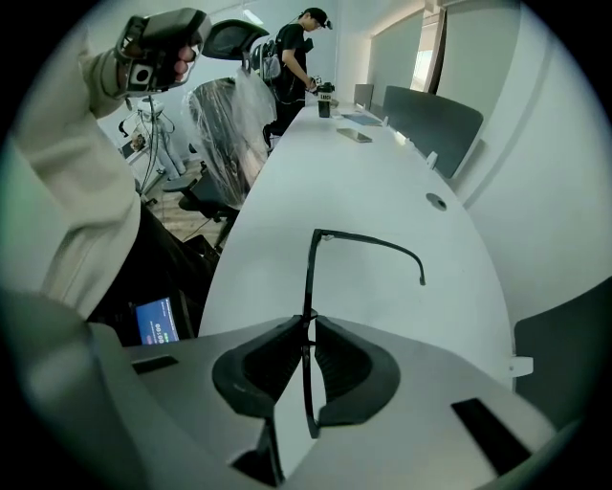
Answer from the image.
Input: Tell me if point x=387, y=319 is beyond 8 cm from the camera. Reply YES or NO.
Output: YES.
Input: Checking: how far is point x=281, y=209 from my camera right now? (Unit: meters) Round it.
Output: About 0.28 m.
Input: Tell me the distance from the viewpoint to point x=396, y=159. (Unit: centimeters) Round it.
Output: About 41 cm.
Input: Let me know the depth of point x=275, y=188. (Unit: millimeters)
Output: About 318 mm.
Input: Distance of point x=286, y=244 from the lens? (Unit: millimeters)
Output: About 240 mm.
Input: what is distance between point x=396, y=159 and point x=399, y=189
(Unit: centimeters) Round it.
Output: About 19 cm.
